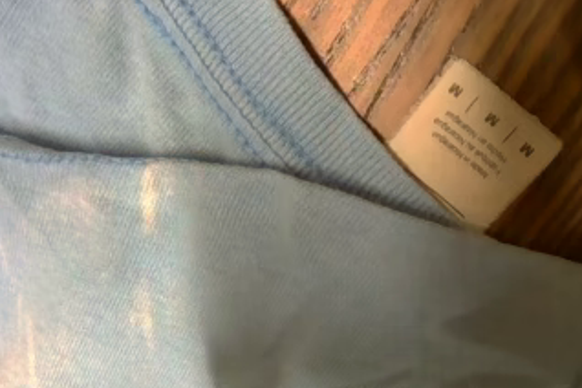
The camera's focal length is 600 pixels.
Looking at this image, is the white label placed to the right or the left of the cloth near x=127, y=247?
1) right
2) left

1) right

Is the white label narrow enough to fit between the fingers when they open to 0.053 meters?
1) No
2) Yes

2) Yes

